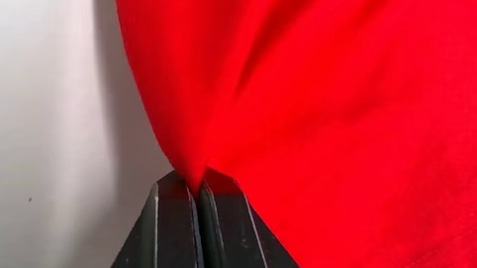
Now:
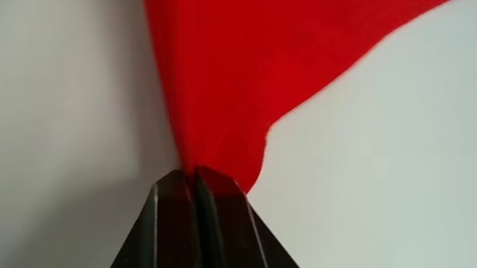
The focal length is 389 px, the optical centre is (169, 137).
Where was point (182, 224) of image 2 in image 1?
on the gripper
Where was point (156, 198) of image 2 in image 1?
on the gripper
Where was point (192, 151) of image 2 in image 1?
moved
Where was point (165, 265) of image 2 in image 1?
on the gripper
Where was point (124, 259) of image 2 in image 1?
on the gripper
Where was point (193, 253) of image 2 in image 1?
on the gripper
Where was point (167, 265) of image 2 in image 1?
on the gripper
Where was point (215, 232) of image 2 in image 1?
on the gripper
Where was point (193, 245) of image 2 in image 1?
on the gripper
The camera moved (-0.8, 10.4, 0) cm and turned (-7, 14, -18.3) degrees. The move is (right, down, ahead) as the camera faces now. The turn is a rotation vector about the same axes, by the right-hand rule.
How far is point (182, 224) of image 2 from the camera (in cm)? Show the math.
In image 1: it moves with the camera, so can't triangulate
Estimated depth ≈ 6.8 cm
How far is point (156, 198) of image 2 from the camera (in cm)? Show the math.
In image 1: it moves with the camera, so can't triangulate
Estimated depth ≈ 7.3 cm
